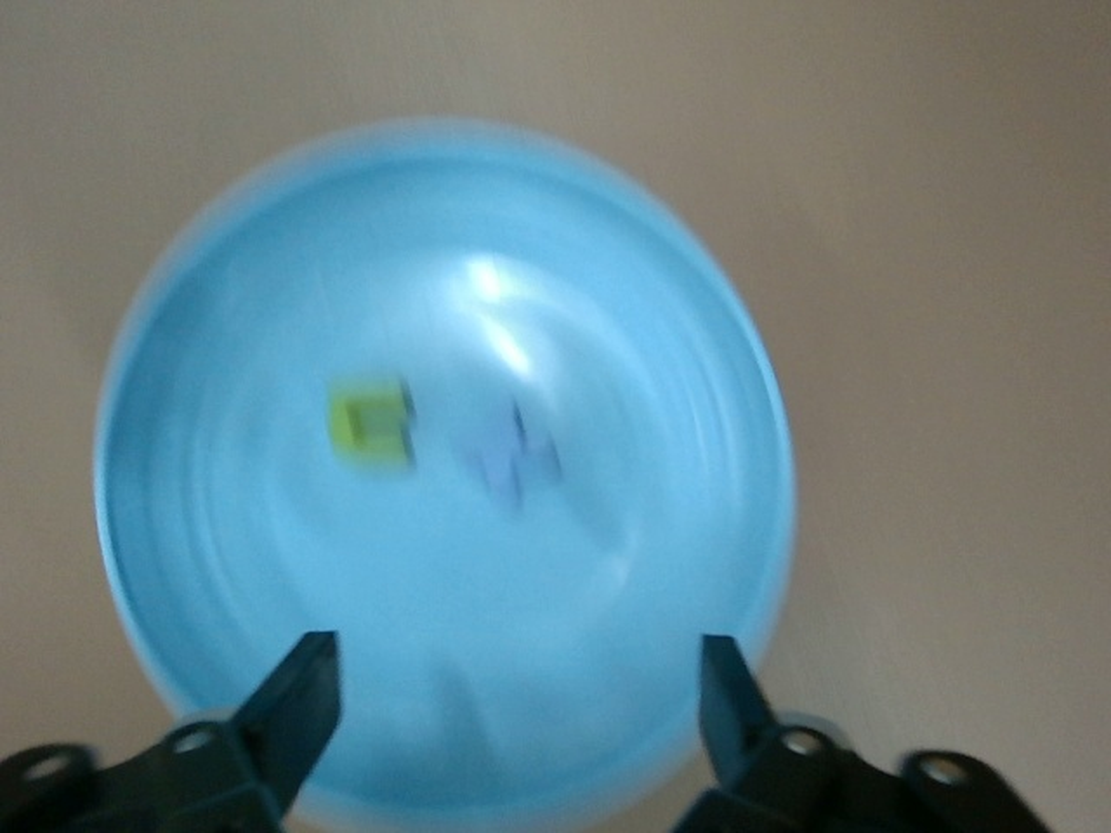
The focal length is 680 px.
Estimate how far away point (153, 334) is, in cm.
19.4
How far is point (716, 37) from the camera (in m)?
0.208
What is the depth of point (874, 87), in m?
0.207
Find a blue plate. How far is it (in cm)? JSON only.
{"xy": [445, 471], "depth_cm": 20.8}
